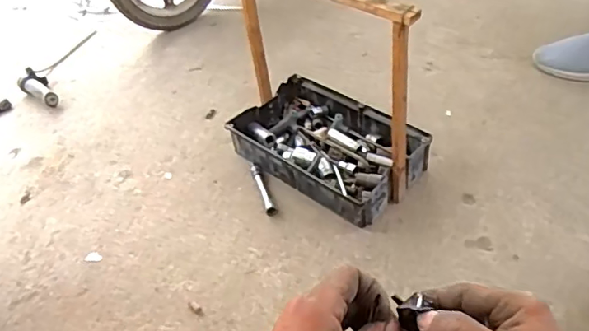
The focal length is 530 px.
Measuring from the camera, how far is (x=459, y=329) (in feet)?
1.051

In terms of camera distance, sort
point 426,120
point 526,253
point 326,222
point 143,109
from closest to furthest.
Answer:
1. point 526,253
2. point 326,222
3. point 426,120
4. point 143,109

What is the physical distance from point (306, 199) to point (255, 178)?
111 millimetres

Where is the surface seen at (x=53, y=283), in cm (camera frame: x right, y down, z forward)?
(-39.3, 19.5, 88.3)

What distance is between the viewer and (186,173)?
1.037 meters

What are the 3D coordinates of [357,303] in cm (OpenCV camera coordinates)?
(4.5, 9.6, 36.3)

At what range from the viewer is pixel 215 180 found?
3.332ft

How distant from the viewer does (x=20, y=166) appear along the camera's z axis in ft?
3.575

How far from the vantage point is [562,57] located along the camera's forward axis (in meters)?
1.091

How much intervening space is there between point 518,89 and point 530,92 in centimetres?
2.4

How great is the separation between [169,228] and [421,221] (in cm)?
44.3

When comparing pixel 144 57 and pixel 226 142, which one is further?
pixel 144 57

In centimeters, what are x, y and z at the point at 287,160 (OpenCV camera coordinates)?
(-1.0, -1.0, 97.1)

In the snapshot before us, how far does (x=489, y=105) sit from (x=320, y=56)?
1.384 ft

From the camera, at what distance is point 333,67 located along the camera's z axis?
1218 millimetres

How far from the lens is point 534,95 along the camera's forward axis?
1.066 meters

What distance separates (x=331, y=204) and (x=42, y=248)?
1.671 ft

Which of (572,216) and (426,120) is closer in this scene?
(572,216)

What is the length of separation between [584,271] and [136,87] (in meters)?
0.986

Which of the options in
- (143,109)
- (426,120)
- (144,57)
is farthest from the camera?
(144,57)

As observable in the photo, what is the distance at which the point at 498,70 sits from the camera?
1136mm

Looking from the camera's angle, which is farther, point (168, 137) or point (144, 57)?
point (144, 57)

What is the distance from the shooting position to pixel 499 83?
1110mm
